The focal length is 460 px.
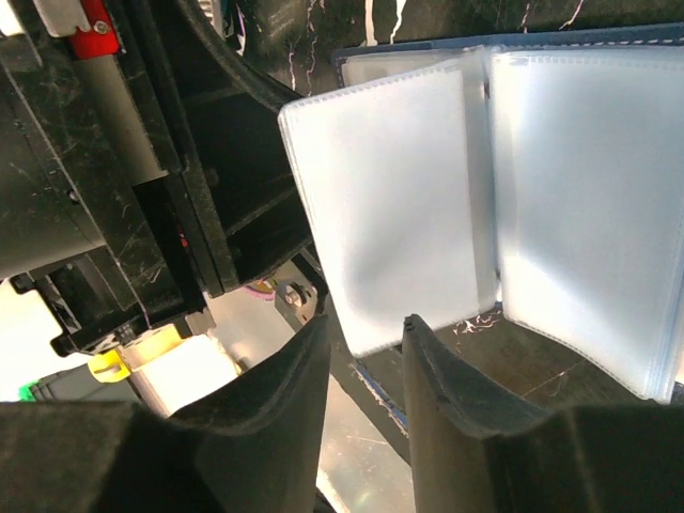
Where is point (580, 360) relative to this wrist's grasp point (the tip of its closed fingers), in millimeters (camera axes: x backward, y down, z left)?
(-22, 19, -84)

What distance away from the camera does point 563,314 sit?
5.97 inches

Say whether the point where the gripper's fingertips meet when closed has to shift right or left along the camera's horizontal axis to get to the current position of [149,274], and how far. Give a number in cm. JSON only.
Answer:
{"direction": "left", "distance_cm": 5.5}

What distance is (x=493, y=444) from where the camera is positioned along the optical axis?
0.138 feet

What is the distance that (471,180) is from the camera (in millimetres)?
140

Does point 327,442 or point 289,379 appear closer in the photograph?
point 289,379

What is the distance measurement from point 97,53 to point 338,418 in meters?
0.428

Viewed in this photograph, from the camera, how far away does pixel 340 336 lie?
352 millimetres

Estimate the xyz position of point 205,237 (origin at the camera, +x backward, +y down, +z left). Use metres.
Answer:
(-0.132, -0.005, 0.038)

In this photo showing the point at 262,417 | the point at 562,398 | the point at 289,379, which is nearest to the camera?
the point at 262,417

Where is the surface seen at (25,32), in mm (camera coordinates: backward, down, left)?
(-83, -38, 54)

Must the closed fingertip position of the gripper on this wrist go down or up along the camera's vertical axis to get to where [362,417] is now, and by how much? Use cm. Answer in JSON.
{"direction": "down", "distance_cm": 12.0}

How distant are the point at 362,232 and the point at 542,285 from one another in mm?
67

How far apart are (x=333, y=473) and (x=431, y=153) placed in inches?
23.07

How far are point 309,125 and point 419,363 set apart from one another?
0.069m

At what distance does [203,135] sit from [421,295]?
8.4 cm

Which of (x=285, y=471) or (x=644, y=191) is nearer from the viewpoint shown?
(x=285, y=471)

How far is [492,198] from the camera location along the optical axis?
14.8 centimetres

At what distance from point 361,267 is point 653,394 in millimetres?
97

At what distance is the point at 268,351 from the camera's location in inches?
21.90

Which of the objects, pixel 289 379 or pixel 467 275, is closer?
pixel 289 379

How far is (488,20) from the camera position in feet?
0.442

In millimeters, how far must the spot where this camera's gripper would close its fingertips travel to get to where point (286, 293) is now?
246

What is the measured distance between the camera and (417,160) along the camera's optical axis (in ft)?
0.435

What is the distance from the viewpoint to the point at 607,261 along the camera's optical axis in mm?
129

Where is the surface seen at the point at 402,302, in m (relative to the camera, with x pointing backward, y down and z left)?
(-0.153, 0.015, -0.020)

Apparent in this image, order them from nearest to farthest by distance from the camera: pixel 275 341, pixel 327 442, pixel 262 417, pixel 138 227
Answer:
pixel 262 417 → pixel 138 227 → pixel 275 341 → pixel 327 442
